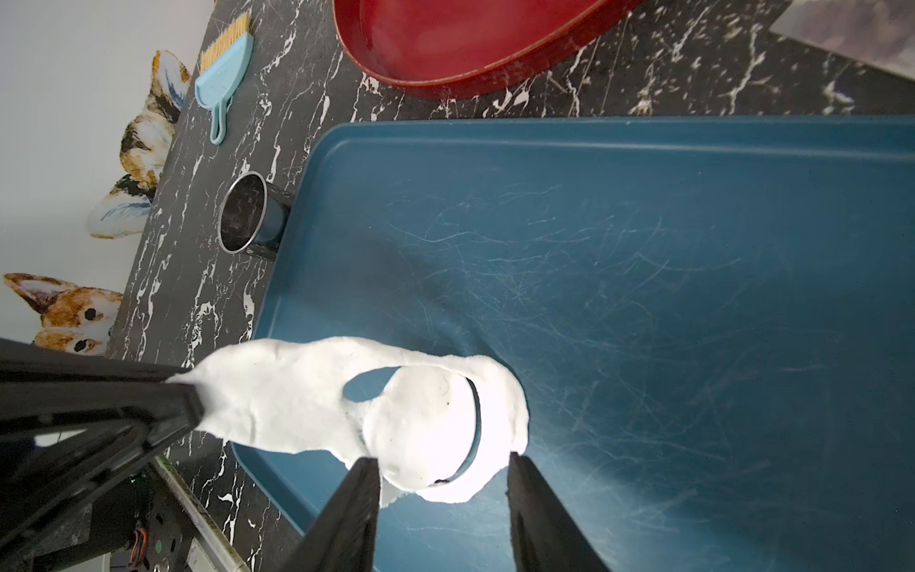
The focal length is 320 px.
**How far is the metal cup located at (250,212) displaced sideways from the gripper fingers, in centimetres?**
left by 17.8 centimetres

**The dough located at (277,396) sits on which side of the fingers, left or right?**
left

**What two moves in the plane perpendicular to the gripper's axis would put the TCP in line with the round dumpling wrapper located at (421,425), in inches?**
left by 0.5 inches, down by 2.1 inches

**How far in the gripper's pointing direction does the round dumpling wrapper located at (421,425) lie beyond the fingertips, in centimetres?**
approximately 6.4 centimetres

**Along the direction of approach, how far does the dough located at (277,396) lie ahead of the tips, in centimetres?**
approximately 4.2 centimetres

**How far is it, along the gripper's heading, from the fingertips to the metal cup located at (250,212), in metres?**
approximately 0.226 metres

